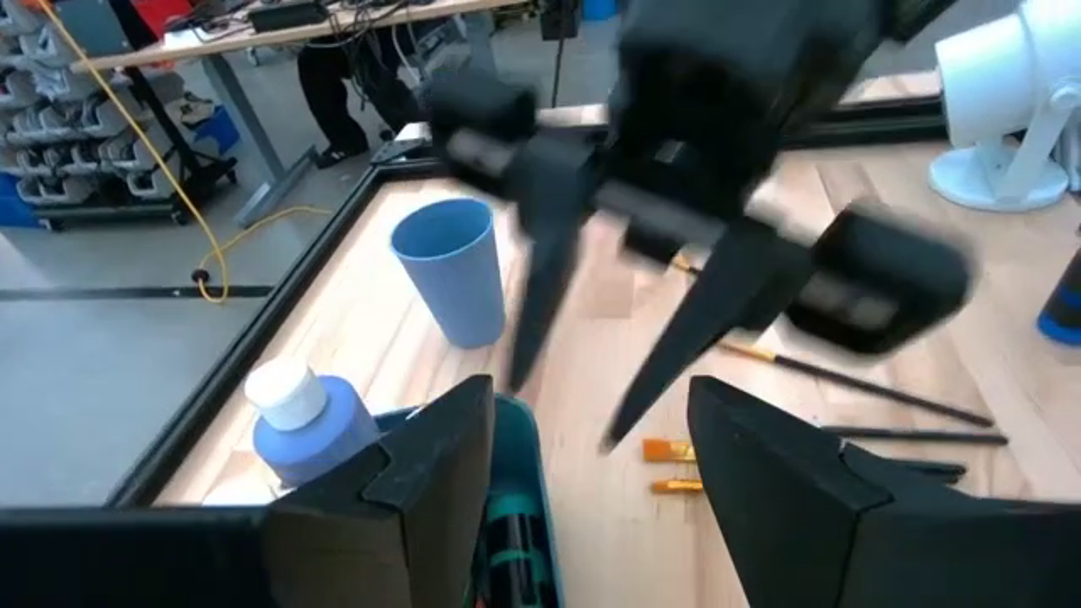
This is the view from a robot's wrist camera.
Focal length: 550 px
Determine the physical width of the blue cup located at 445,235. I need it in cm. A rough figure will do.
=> Best guess: 7 cm.
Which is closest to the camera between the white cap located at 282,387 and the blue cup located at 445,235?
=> The white cap is nearer.
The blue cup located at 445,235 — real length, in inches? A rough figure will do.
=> I'd guess 5 in.
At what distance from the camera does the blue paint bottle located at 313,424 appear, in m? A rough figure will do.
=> Roughly 0.24 m.
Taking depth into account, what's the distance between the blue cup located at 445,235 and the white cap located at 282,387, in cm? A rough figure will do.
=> Around 24 cm, point to point.
